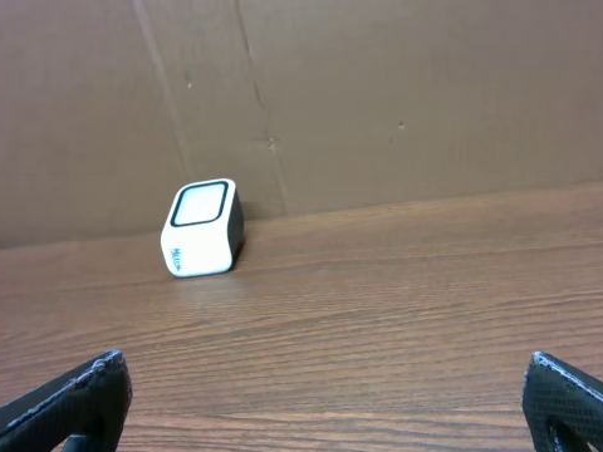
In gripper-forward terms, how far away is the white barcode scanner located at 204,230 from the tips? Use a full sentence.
The axial distance from the jaws to the white barcode scanner located at 204,230 is 39.0 centimeters.
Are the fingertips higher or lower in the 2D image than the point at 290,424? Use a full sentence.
In the 2D image, the fingertips appear higher than the point at 290,424.
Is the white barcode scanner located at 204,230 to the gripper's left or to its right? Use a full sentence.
Relative to the gripper, the white barcode scanner located at 204,230 is on the left.
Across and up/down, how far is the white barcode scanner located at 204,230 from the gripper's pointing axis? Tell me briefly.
You'd move 15.4 centimeters left and 14.9 centimeters down.
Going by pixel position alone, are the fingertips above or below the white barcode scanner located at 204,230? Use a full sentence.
The fingertips appear below the white barcode scanner located at 204,230 in the photo.
